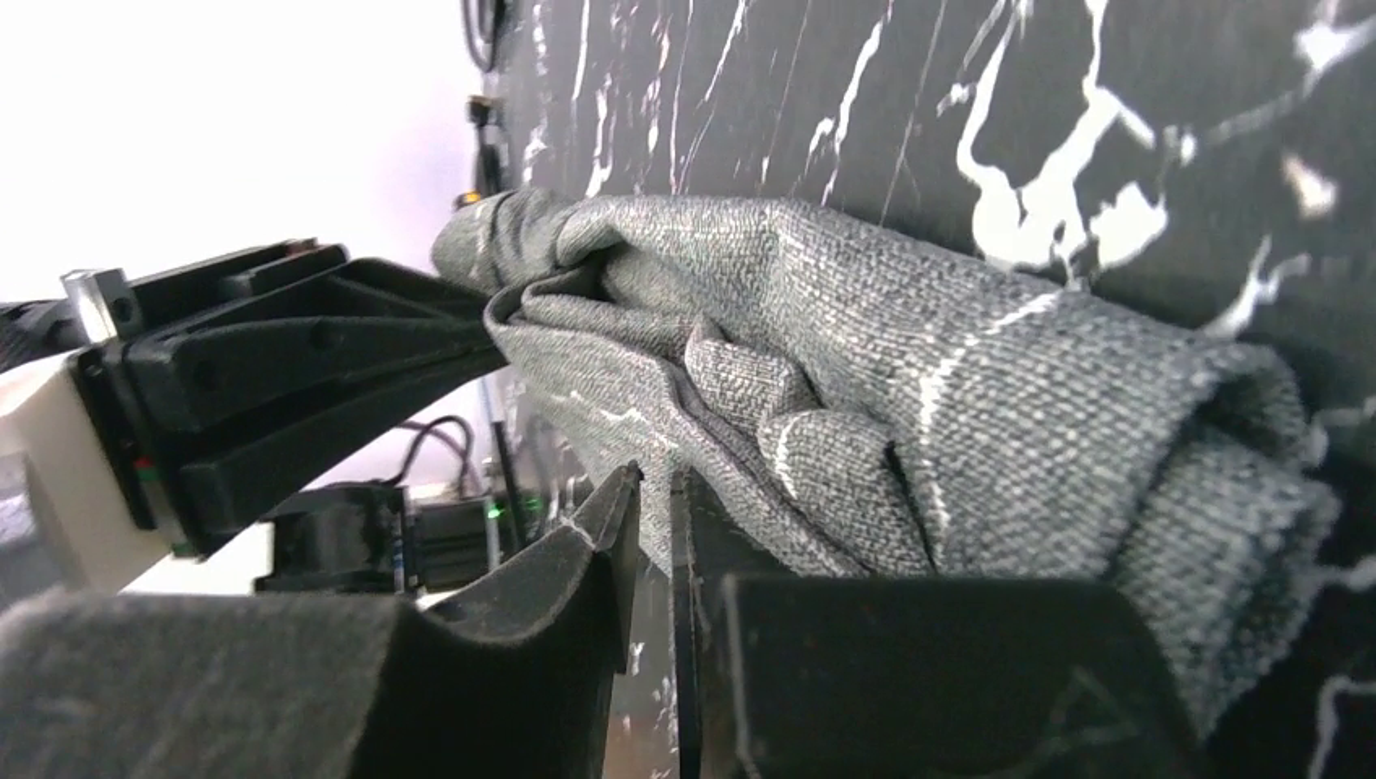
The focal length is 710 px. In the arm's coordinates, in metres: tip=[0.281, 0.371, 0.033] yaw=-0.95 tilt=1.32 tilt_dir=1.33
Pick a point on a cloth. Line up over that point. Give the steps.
Cloth: at (938, 417)
Spot straight below the gripper: (652, 479)
Offset right in the image: about 0.077 m
Offset up in the image: about 0.019 m
Image right, in the arm's axes = (cos(yaw), sin(yaw)) = (cos(-0.95), sin(-0.95)) = (0.582, -0.813)
Image up, in the arm's axes = (-sin(yaw), cos(yaw)) = (0.813, 0.582)
Move = offset right * image right + offset up * image up = 0.077 * (0.582, -0.813) + 0.019 * (0.813, 0.582) = (0.060, -0.052) m
Goal = tip + move = (0.281, 0.371) + (0.060, -0.052) = (0.341, 0.319) m
Distance to move = sqrt(0.060^2 + (-0.052)^2) = 0.079 m
Lined up before moving (within 0.02 m)? 0.079 >= 0.02, so no
